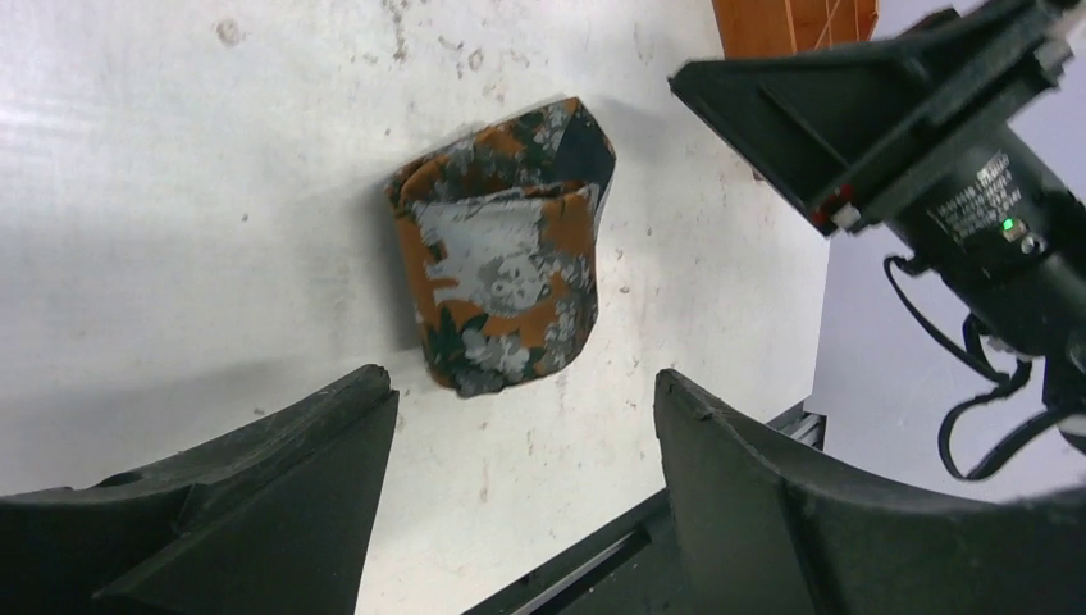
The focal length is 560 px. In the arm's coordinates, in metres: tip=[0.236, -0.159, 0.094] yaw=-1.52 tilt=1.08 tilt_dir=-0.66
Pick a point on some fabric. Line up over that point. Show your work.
Fabric: pixel (496, 276)
Where the gripper would land: (345, 336)
Error right in the image ≈ 0.032 m
Error up in the image ≈ 0.023 m
Image right, in the arm's axes = (cos(yaw), sin(yaw)) = (cos(-1.52), sin(-1.52)) = (0.051, -0.999)
Image up, in the arm's axes = (-sin(yaw), cos(yaw)) = (0.999, 0.051)
Move = error right × image right + error up × image up = 0.032 × (0.051, -0.999) + 0.023 × (0.999, 0.051) = (0.025, -0.031) m
Goal = tip + move = (0.236, -0.159) + (0.025, -0.031) = (0.261, -0.190) m
Length of the move = √(0.025² + (-0.031)²) = 0.040 m
Already lined up (within 0.02 m)? 0.040 ≥ 0.02, so no
